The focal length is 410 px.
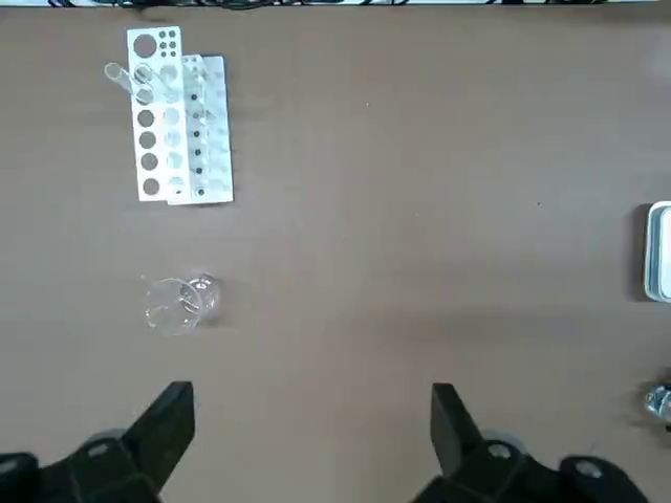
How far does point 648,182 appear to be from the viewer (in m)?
0.616

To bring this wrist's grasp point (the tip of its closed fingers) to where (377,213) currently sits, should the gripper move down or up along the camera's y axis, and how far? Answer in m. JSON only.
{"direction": "up", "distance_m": 0.119}

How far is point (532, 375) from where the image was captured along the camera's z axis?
637 millimetres

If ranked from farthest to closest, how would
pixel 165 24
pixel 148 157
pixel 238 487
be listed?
pixel 238 487 → pixel 165 24 → pixel 148 157

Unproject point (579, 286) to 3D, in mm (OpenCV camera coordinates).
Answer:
(376, 45, 628)

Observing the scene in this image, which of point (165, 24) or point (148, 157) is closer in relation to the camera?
point (148, 157)

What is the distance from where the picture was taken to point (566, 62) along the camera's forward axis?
0.608 m

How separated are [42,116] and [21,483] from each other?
0.718m

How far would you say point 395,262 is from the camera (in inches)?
24.84

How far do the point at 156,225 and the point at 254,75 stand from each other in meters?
0.277

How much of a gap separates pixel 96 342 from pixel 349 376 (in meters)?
0.409

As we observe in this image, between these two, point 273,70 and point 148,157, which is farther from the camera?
point 273,70

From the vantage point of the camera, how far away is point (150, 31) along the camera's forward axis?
526mm

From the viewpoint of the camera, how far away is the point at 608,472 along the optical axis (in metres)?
0.086

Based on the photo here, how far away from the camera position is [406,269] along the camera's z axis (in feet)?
2.072

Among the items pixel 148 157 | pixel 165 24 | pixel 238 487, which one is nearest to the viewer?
pixel 148 157

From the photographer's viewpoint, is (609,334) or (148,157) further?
(609,334)

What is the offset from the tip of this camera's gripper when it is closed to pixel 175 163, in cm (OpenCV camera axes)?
(-20.4, -17.4, 37.6)

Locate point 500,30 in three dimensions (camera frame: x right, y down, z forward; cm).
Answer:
(24.6, -34.2, 60.8)

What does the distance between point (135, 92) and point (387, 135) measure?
35.3 cm

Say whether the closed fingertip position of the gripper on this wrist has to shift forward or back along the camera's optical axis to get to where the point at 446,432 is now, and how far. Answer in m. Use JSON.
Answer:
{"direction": "back", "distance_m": 0.040}

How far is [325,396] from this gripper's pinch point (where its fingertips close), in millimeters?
518

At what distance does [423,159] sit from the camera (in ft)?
2.038

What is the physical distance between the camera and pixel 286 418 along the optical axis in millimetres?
649

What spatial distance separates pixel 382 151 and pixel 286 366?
1.203ft

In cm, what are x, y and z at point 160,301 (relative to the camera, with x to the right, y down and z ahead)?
(-27.9, 6.9, 64.1)

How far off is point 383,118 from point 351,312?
0.302 metres
